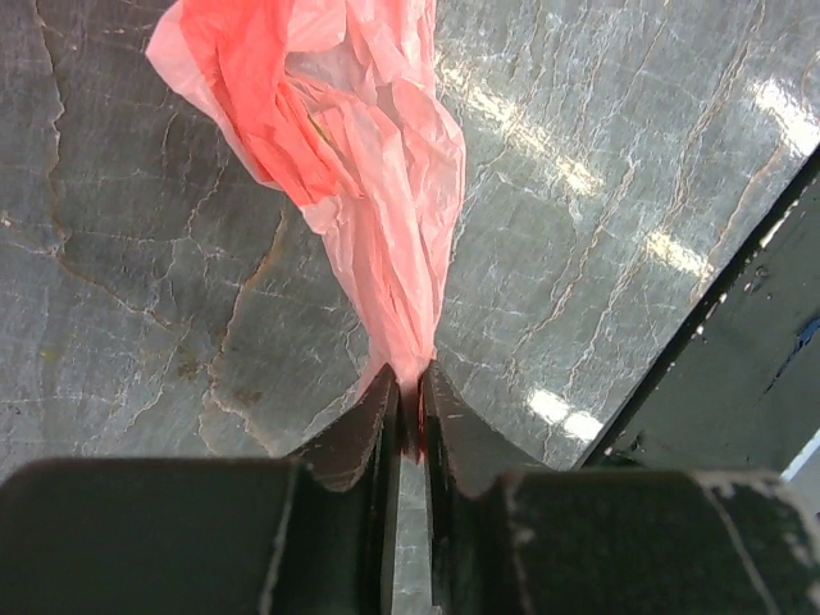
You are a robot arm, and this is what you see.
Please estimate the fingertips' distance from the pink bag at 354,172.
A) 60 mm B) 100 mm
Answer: A) 60 mm
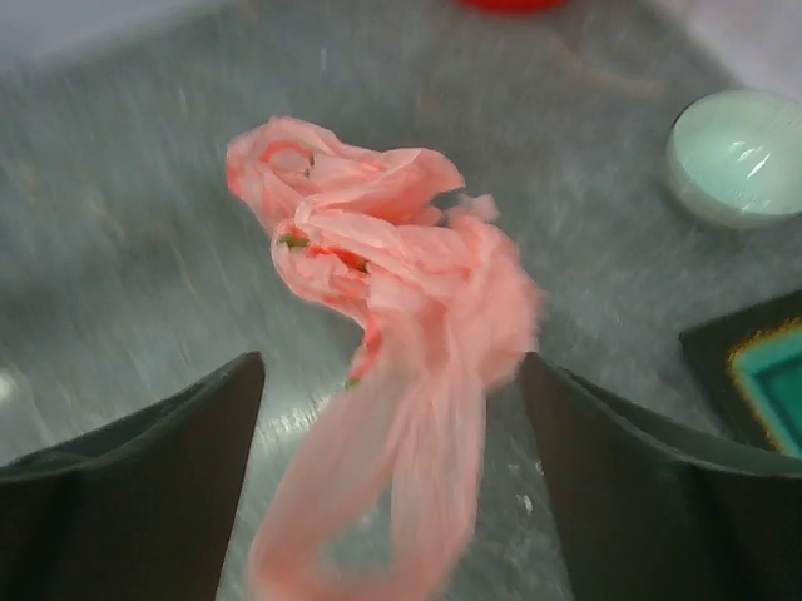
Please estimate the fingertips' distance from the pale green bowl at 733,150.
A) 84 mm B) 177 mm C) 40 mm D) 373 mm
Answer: D) 373 mm
